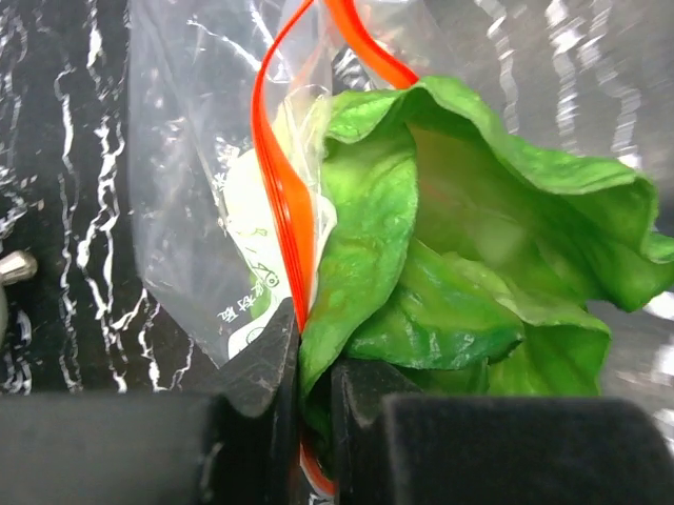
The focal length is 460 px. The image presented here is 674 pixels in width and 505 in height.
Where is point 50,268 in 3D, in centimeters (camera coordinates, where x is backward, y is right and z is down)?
(-35.8, -23.2, 1.3)

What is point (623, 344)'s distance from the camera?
22.1cm

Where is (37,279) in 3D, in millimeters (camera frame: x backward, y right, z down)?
(-363, -246, 22)

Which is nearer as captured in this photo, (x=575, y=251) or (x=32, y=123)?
(x=575, y=251)

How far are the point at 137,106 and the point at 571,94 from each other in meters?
0.284

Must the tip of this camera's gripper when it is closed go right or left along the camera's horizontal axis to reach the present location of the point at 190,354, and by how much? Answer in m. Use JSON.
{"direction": "left", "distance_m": 0.094}

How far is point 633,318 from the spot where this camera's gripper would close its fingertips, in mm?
166

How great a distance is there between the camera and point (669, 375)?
215 mm

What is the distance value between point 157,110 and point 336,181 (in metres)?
0.259

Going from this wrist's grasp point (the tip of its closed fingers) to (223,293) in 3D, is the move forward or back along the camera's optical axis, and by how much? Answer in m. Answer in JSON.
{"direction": "forward", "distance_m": 0.151}

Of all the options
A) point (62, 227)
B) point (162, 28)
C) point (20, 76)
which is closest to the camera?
point (162, 28)

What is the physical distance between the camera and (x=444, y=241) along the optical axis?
121 mm

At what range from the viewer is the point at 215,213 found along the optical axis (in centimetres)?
30.4

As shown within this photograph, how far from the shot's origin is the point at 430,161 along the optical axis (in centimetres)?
11.6

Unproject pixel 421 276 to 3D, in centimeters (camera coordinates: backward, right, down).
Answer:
(-10.9, 2.0, 0.6)

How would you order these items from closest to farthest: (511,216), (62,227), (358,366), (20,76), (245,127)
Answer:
1. (358,366)
2. (511,216)
3. (245,127)
4. (62,227)
5. (20,76)

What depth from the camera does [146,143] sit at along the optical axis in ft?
1.071

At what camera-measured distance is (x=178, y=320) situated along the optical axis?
312mm

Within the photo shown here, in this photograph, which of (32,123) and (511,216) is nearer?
(511,216)

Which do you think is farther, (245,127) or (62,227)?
(62,227)

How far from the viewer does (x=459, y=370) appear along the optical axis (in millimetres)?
106

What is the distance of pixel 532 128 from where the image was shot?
23.9cm

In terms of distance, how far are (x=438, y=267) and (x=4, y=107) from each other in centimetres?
43.4

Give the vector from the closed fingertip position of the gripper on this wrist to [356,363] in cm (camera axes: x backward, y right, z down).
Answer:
(5.5, 1.1, 0.3)

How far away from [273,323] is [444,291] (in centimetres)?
4.6

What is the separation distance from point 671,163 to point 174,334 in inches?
11.96

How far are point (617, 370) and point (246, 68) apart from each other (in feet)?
0.904
